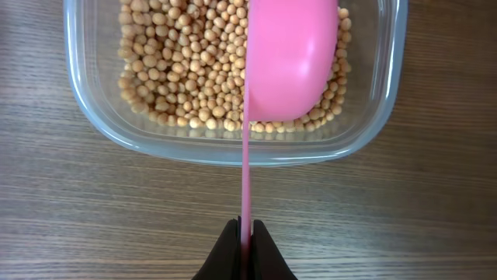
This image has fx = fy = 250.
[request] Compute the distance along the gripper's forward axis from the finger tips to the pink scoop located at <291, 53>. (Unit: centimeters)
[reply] 2.5 centimeters.
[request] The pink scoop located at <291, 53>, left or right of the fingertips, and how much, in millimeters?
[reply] Right by 17 millimeters.
